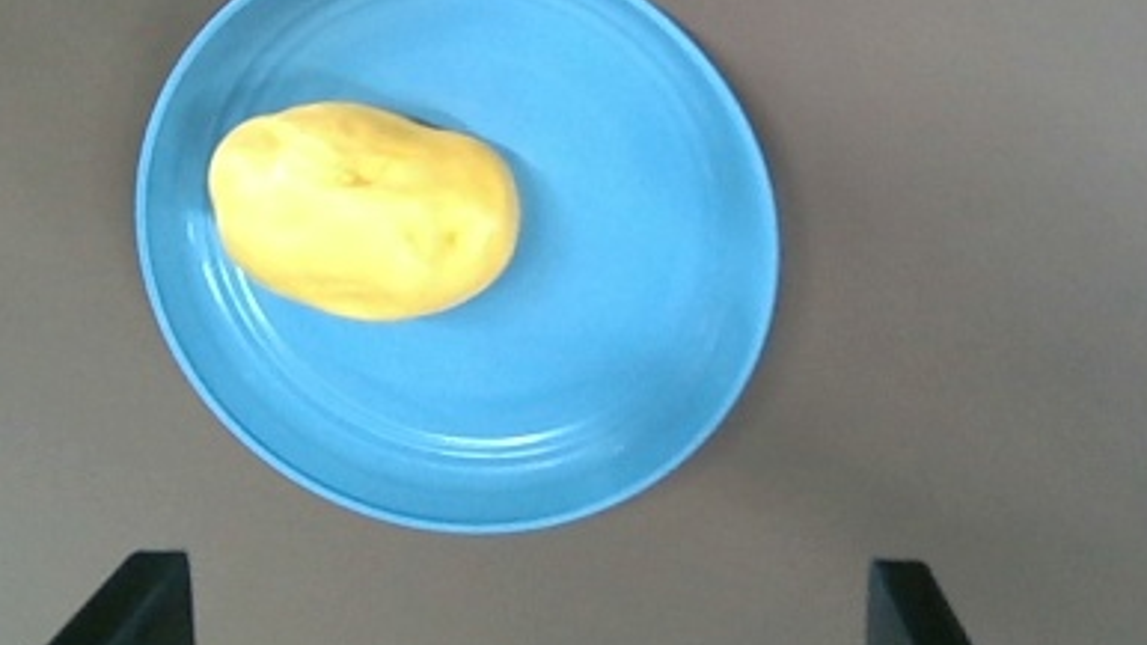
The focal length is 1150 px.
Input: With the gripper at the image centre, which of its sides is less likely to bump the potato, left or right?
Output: right
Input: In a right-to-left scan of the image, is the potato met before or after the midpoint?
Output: after
